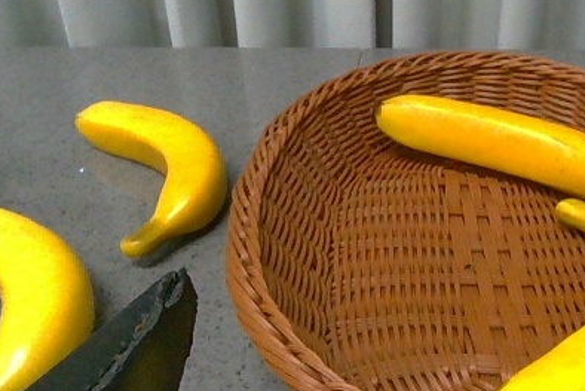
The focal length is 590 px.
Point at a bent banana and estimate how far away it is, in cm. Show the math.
Location: (551, 153)
Endpoints: (516, 174), (533, 117)
Span in pixels = sqrt((533 - 516)**2 + (174 - 117)**2) = 59 px
Real span ~ 3.9 cm
Distance = focal length * real span / span in pixels = 590 * 3.9 / 59 = 39.0 cm
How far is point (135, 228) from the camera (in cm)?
37.3
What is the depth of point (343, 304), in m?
0.297
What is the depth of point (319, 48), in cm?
65.4
